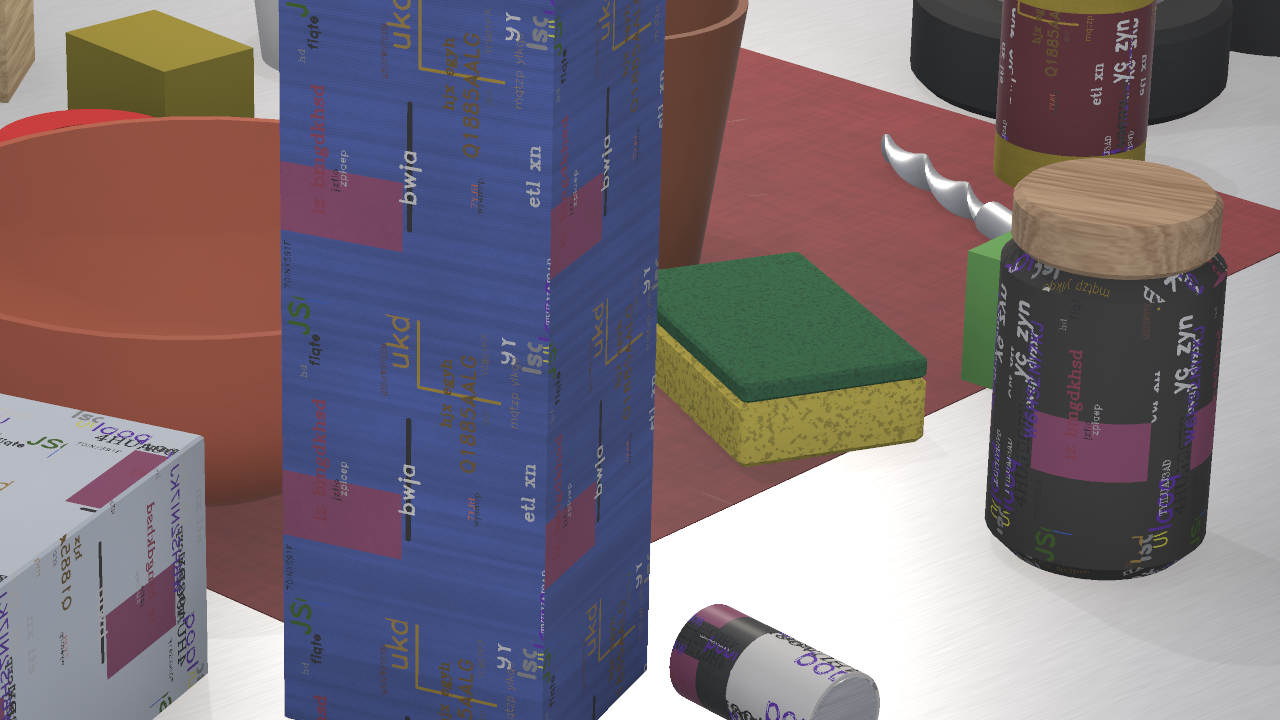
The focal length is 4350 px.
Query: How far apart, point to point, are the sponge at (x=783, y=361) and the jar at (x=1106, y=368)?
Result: ~13 cm.
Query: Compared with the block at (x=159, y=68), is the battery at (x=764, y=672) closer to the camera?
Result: Yes.
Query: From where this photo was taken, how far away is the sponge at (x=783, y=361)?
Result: ~125 cm.
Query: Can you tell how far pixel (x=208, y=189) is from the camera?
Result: ~130 cm.
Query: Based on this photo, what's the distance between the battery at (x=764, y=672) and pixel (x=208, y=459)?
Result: ~18 cm.
